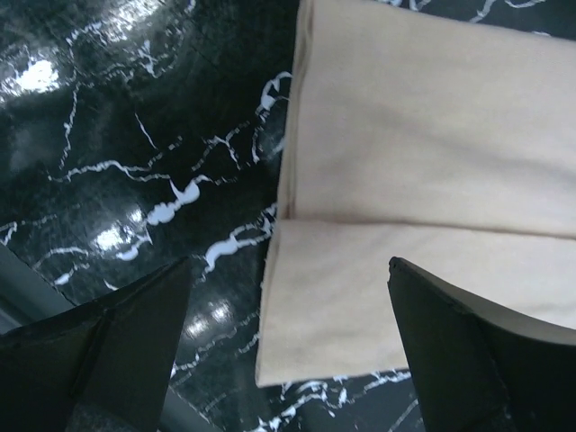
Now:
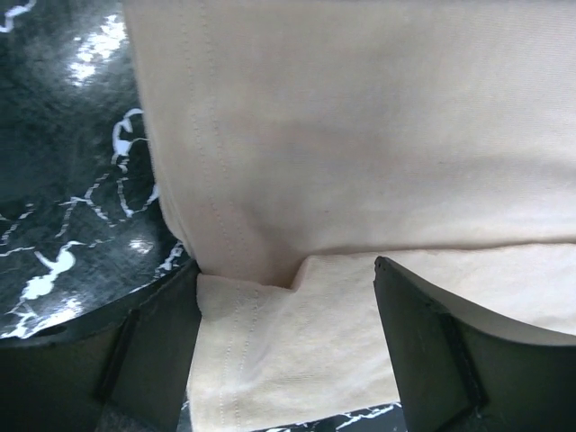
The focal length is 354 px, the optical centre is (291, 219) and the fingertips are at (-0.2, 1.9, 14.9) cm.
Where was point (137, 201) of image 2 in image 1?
[265, 149]
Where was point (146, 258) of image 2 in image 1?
[256, 201]
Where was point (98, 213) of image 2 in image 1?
[231, 155]
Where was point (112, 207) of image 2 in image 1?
[244, 151]
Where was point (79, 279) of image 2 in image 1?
[197, 211]
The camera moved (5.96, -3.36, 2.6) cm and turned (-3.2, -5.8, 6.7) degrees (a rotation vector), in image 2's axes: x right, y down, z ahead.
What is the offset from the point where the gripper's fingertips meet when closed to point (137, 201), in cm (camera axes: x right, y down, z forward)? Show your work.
In image 1: (265, 149)
Lens distortion: small
Without the rotation = (265, 149) rotated by (3.2, 5.8, -6.7) degrees = (291, 130)
Disparity in x = 291 - 137 = 154 px
Pixels from centre = 291 - 291 = 0 px
Depth = (focal length · move right - pixels from centre · move ahead) / disparity = (354 · 5.96 - 0 · 2.6) / 154 = (2109.84 - 0) / 154 = 2109.84 / 154 = 13.7 cm
Right of the camera = (x - centre x) · depth / focal length = (137 - 291) · 13.7 / 354 = -6.0 cm
Down from the camera = (y - centre y) · depth / focal length = (201 - 219) · 13.7 / 354 = -0.7 cm
Offset = (right, down, depth) - fingertips = (-6.0, -0.7, 13.7) - (-0.2, 1.9, 14.9) = (-5.8, -2.6, -1.2) cm
Between the fingers? no
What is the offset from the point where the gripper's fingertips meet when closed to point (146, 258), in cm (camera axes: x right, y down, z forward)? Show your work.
In image 1: (256, 201)
Lens distortion: small
Without the rotation = (256, 201) rotated by (3.2, 5.8, -6.7) degrees = (289, 183)
Disparity in x = 289 - 146 = 143 px
Pixels from centre = 289 - 291 = -2 px
Depth = (focal length · move right - pixels from centre · move ahead) / disparity = (354 · 5.96 - (-2) · 2.6) / 143 = (2109.84 - (-5.2)) / 143 = 2115.04 / 143 = 14.8 cm
Right of the camera = (x - centre x) · depth / focal length = (146 - 291) · 14.8 / 354 = -6.1 cm
Down from the camera = (y - centre y) · depth / focal length = (258 - 219) · 14.8 / 354 = 1.6 cm
Offset = (right, down, depth) - fingertips = (-6.1, 1.6, 14.8) - (-0.2, 1.9, 14.9) = (-5.9, -0.3, -0.1) cm
Between the fingers? no
